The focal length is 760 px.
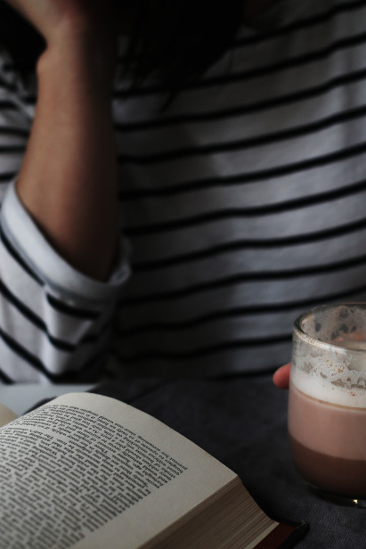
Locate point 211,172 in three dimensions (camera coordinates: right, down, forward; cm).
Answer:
(4, -14, 104)

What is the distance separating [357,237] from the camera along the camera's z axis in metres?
1.04

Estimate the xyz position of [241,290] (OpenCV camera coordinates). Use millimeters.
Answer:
(82, 22, 1066)

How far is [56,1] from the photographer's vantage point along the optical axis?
3.08 ft

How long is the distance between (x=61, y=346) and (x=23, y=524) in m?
0.46

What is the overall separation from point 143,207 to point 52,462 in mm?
587

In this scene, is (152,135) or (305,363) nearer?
(305,363)

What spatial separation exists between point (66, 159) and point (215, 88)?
0.85ft

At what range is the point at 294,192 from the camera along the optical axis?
3.38 ft

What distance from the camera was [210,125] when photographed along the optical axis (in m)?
1.04

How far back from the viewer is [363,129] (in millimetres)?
1030

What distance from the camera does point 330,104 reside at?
1024 mm

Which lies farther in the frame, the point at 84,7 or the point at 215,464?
the point at 84,7

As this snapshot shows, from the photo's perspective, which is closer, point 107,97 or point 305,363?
point 305,363

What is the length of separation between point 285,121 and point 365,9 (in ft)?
0.62

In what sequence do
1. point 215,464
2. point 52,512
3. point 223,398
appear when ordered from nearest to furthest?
point 52,512
point 215,464
point 223,398

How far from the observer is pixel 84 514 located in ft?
1.60

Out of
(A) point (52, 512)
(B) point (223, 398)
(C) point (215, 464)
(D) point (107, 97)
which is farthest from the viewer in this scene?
(D) point (107, 97)

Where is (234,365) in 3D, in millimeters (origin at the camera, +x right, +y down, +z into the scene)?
(75, 132, 1105)

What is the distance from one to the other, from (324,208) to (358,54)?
0.21 m

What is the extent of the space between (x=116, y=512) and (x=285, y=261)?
1.98 ft

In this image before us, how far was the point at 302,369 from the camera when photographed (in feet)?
1.93

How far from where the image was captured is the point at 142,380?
0.79 metres
